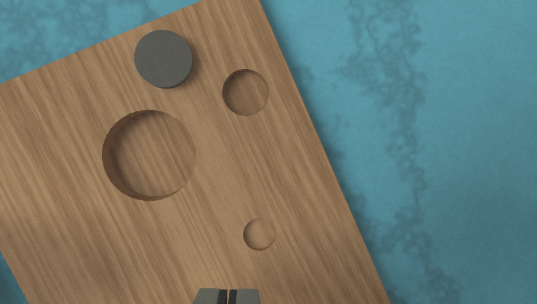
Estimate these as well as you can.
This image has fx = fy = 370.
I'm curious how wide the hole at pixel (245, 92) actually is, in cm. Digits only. 2
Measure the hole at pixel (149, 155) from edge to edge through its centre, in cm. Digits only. 4
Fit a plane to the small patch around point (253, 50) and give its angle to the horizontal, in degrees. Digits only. 0
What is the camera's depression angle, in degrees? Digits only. 83
